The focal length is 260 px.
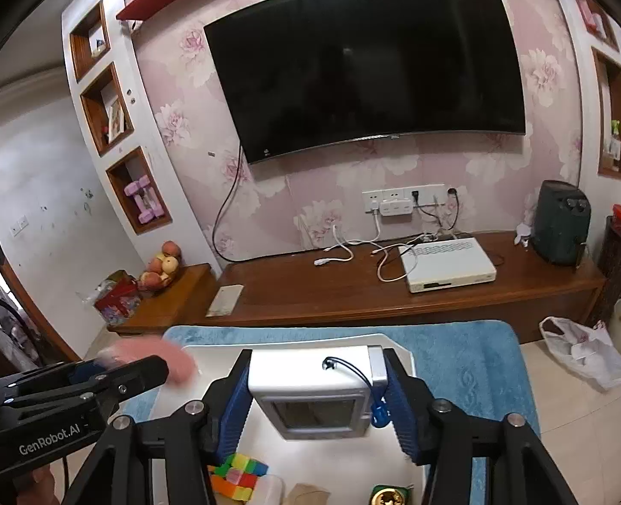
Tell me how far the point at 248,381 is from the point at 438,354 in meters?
0.305

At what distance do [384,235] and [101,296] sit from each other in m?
1.238

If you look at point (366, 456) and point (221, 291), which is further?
point (221, 291)

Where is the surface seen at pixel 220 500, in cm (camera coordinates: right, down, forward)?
(-10.9, 27.5, 18.8)

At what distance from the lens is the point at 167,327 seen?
32.85 inches

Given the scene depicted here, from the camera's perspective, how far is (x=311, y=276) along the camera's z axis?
1.025 metres

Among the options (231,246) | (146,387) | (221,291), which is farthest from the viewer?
(231,246)

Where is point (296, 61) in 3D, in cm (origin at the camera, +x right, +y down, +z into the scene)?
(-4.9, -63.9, 71.1)

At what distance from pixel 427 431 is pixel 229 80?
102.8 cm

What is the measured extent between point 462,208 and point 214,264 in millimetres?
1127

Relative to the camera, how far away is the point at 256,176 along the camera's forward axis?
102.6 cm

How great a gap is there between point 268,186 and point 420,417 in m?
1.053

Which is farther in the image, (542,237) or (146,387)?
(542,237)

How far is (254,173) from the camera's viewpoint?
3.342 feet

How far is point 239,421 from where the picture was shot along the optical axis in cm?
7.5

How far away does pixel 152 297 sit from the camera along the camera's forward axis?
1.017 m

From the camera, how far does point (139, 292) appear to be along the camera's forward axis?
100.8cm

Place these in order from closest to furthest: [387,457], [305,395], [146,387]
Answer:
[305,395] < [146,387] < [387,457]

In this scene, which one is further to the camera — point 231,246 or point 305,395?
point 231,246

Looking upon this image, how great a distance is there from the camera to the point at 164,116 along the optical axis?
35.52 inches

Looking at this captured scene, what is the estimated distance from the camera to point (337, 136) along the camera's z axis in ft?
2.777

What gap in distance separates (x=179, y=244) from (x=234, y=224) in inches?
10.93

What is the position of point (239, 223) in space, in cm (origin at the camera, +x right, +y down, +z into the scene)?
(-31.8, -13.3, 116.3)
